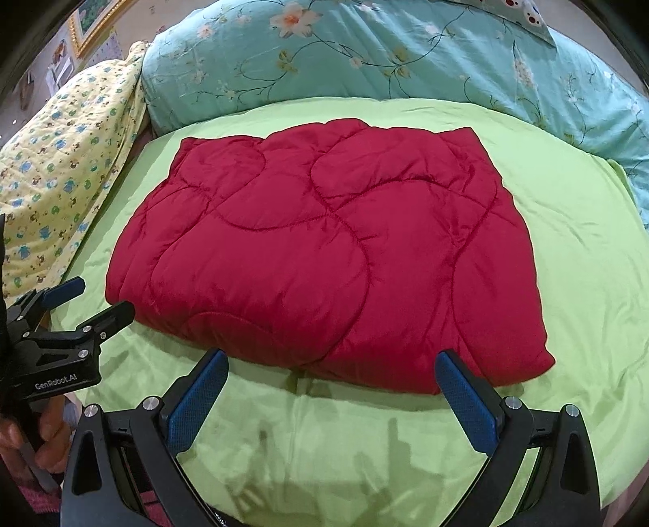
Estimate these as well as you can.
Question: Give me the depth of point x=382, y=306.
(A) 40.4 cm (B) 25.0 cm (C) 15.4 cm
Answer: C

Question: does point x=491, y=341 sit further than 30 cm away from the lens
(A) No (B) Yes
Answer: A

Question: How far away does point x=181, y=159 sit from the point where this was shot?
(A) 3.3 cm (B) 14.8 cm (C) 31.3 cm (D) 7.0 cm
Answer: C

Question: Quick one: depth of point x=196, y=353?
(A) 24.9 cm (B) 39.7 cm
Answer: A

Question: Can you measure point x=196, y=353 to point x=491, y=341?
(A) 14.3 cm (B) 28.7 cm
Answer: B

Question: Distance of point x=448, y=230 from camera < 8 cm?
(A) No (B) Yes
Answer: A

